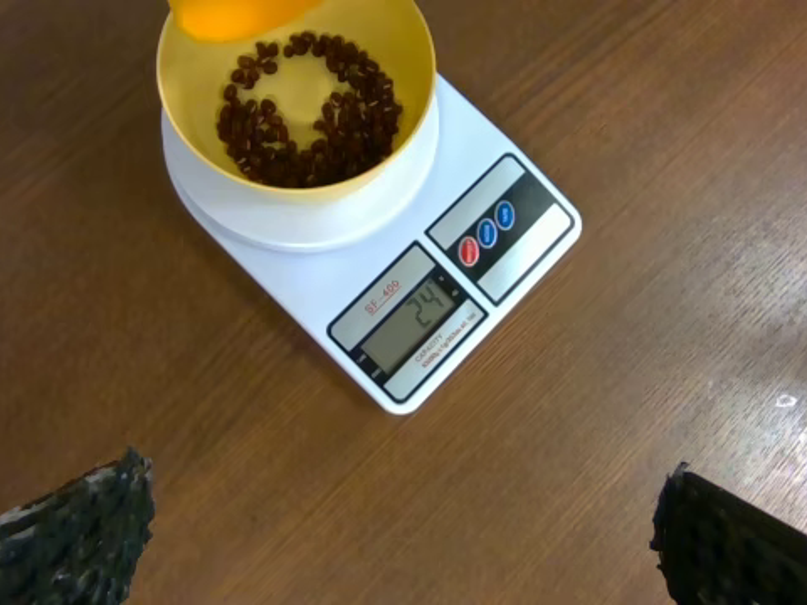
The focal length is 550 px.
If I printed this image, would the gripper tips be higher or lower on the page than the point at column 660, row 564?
Higher

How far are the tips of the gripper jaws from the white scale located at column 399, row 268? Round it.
~8 inches

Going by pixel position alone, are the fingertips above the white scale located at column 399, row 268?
No

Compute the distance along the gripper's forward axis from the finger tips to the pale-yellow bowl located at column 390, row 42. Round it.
~9 inches

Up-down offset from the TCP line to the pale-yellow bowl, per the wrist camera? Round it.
Up: 3 inches

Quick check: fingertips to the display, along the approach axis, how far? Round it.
~7 inches

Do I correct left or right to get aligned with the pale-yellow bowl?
Left

